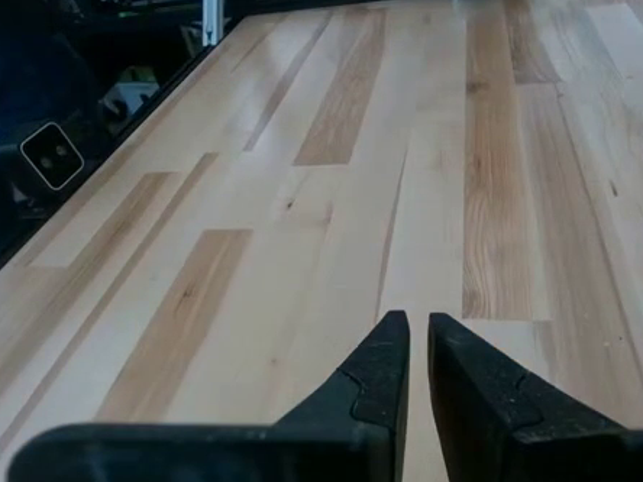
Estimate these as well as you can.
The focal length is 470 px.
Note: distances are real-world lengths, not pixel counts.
how far apart the point at (520, 57) and the point at (271, 62)
Answer: 27.5 cm
Not the pixel distance, the real one: how far is the point at (532, 20) from the point at (270, 333)?
Answer: 46.5 cm
Let me know the depth of the point at (271, 62).
Answer: 55.6 cm
Quick one: depth of the point at (637, 255)?
Answer: 24.0 cm
Relative to the camera, is the point at (291, 161) nearer than the point at (571, 245)? Yes or no?
Answer: No
Can you tell how far the point at (532, 20) is from the camera?
Answer: 50.5 cm
Is the distance from the camera to the point at (270, 333) greater than the distance to the point at (520, 57)? Yes or no?
Answer: No
Could you work out the distance between the point at (637, 255) and the point at (291, 161)?
Answer: 25.6 cm
